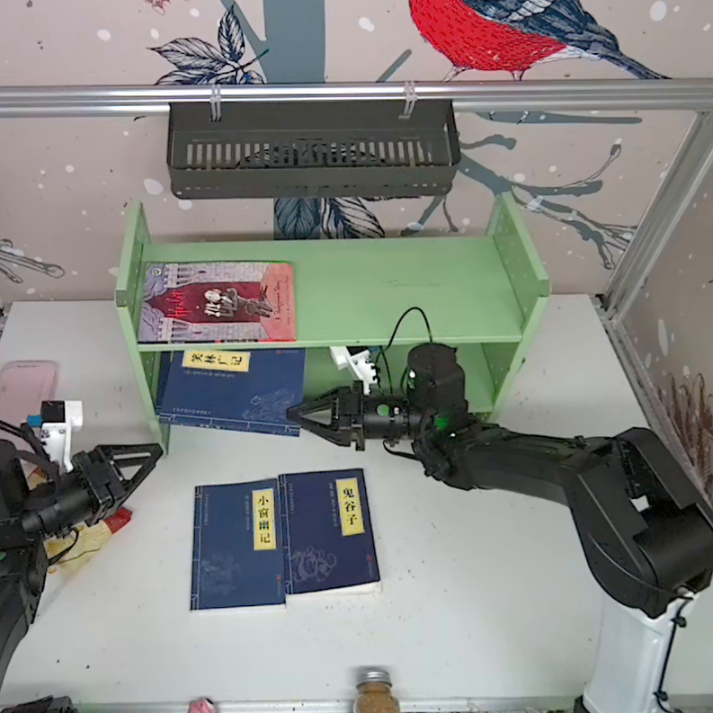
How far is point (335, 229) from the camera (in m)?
1.163
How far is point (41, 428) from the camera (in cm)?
74.6
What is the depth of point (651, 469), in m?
0.546
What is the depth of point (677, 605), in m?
0.545
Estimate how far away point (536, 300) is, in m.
0.765
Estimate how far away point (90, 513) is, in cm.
72.5
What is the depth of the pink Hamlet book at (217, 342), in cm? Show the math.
Real size ≈ 19.4 cm
Opposite edges: (138, 342), (296, 341)
Apparent size = √((296 - 138)² + (342 - 341)²) = 158 px
Focal length ≈ 650 px
Distance from the camera = focal length · real size / apparent size = 650 · 19.4 / 158 = 79.8 cm
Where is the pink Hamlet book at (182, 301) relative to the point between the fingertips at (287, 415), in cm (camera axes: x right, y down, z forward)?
-13.6, -14.9, -2.1
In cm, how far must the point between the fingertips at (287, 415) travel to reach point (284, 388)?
3.9
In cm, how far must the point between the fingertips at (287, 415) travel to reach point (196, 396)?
12.6
